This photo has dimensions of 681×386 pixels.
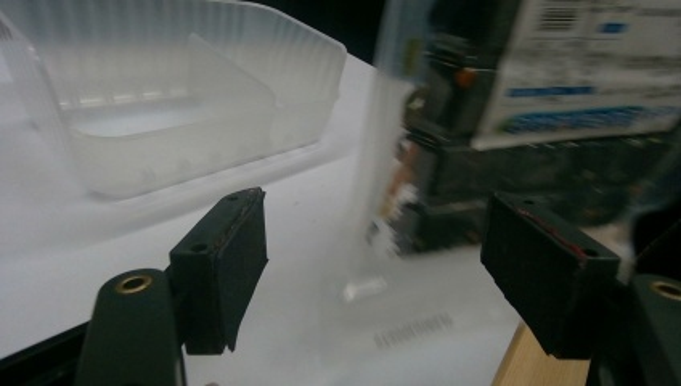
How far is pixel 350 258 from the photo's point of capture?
0.24 metres

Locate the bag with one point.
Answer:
[521, 105]

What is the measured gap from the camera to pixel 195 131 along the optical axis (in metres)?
0.23

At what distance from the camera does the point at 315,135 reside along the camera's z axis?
350mm

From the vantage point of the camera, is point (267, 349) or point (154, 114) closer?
point (267, 349)

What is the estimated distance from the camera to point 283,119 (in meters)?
0.30

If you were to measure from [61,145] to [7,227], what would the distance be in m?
0.06

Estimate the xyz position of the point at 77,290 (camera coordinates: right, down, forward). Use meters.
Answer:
(-0.134, 0.049, 0.176)

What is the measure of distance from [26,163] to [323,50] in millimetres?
252

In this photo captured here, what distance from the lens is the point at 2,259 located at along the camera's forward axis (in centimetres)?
17.8

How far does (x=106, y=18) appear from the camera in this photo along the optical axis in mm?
279

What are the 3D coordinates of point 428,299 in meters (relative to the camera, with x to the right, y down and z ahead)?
(0.058, 0.071, 0.233)

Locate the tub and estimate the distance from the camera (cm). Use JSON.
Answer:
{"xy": [183, 89], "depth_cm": 35.0}

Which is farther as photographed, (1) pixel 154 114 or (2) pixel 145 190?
(1) pixel 154 114

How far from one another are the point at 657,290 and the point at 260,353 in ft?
0.53

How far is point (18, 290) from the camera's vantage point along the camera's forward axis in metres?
0.17

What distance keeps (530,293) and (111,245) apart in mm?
214

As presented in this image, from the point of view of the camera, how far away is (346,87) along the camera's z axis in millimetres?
511

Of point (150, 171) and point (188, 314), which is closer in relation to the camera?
point (188, 314)
